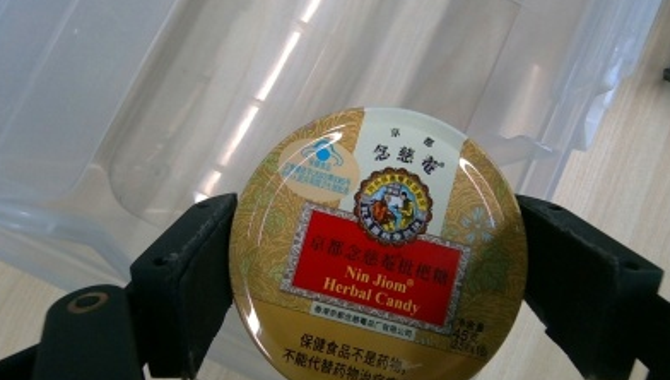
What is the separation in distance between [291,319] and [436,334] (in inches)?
1.24

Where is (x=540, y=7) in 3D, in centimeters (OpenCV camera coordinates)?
(12.8, -11.3, 22.9)

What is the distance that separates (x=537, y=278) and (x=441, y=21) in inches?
7.36

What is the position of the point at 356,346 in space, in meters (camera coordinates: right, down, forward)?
(0.005, 0.034, 0.079)

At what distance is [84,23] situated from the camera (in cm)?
21.8

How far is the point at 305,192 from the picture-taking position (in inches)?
3.16

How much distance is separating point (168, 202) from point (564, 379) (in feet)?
0.807

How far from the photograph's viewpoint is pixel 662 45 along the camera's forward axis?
0.228 m

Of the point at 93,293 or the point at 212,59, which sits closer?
the point at 93,293

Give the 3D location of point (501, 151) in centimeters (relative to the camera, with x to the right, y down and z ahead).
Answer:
(9.9, -2.3, 21.9)

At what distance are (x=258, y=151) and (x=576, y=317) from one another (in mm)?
174

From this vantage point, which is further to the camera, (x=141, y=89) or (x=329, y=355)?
(x=141, y=89)

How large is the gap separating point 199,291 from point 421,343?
0.048m

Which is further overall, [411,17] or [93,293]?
[411,17]

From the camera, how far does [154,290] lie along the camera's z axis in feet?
0.213

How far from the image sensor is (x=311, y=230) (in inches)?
3.15

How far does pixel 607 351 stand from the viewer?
0.222ft

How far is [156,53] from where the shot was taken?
0.218 m

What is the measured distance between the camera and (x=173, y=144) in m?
0.213

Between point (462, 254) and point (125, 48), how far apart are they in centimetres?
22.5

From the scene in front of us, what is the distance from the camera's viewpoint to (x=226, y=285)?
0.282ft
